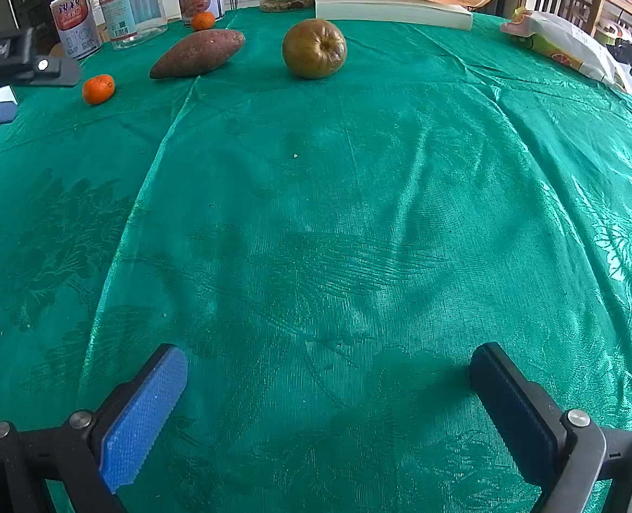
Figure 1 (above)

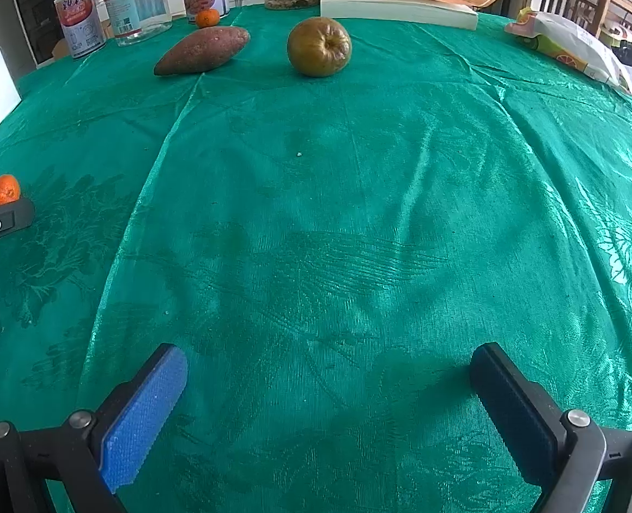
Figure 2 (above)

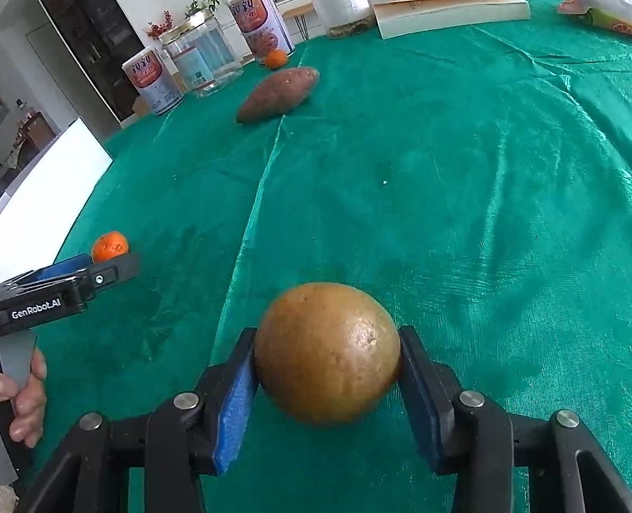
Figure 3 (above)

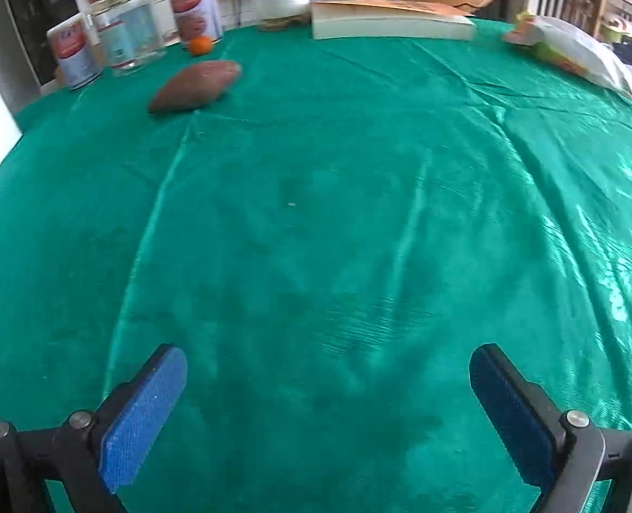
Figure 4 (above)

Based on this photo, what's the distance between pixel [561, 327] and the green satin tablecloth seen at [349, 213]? 120 millimeters
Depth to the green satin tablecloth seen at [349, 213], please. 171 millimeters
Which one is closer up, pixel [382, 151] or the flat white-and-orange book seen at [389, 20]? Pixel [382, 151]
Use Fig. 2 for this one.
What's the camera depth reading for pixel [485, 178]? 162 millimeters
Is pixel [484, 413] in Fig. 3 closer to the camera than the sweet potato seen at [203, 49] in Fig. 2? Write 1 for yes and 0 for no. 1
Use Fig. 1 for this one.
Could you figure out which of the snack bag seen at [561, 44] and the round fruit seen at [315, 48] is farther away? The snack bag
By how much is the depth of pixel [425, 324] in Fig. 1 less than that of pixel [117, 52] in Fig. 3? 2230 millimeters
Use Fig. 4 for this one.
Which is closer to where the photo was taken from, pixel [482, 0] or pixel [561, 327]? Pixel [561, 327]
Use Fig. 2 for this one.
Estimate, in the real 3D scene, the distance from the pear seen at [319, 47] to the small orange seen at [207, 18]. 242 millimeters
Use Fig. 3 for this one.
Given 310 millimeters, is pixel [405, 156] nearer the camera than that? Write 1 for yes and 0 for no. 1
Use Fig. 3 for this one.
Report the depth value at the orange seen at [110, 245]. 235 millimeters
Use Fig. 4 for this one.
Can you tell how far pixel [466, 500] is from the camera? 88 millimeters
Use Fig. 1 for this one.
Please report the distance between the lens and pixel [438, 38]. 296 millimeters
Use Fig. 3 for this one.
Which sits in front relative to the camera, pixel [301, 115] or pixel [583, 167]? Pixel [583, 167]
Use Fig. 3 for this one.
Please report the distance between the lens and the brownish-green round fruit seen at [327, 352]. 94 millimeters
